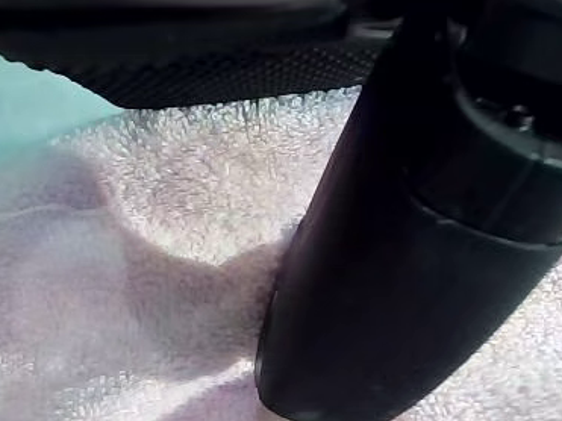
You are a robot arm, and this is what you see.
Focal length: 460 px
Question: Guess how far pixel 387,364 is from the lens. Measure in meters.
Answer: I'd estimate 0.066 meters.

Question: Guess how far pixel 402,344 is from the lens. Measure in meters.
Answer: I'd estimate 0.063 meters.

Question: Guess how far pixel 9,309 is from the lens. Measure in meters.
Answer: I'd estimate 0.099 meters.

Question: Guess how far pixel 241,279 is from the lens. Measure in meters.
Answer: I'd estimate 0.095 meters.

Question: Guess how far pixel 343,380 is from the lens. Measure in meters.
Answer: I'd estimate 0.071 meters.

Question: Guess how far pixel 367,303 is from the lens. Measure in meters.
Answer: I'd estimate 0.061 meters.

